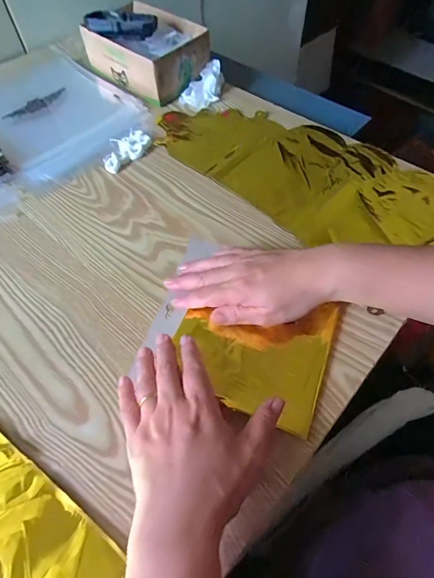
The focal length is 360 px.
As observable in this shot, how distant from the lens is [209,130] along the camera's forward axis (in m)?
0.534

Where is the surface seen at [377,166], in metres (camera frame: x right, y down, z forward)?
(0.214, -0.163, 0.477)

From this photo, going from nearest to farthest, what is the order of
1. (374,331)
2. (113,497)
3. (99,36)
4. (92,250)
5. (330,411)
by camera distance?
(113,497) → (330,411) → (374,331) → (92,250) → (99,36)

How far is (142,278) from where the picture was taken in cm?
39.6

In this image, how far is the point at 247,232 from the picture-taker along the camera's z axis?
0.430 m

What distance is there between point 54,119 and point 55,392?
445mm

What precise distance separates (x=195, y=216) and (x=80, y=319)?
18.4 cm

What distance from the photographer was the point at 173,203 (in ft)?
1.511

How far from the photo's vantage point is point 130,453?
0.870 feet

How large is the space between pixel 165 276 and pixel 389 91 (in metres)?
1.982

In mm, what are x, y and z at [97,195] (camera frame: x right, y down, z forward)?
(-158, -124, 472)

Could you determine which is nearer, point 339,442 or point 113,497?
point 113,497

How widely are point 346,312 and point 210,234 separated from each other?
17.9cm

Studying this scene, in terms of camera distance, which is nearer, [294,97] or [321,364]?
[321,364]

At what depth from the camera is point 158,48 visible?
578 mm

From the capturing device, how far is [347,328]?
35.4 cm

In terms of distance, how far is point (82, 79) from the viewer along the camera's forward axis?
62.5 centimetres

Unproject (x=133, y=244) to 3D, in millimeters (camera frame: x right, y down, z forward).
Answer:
(-99, -52, 424)

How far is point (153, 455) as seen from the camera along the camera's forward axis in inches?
9.61

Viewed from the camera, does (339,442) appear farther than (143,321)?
Yes

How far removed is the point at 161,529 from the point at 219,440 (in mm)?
63

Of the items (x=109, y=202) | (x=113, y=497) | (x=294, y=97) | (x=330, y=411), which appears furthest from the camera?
(x=294, y=97)

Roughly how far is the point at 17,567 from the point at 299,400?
24.6 cm
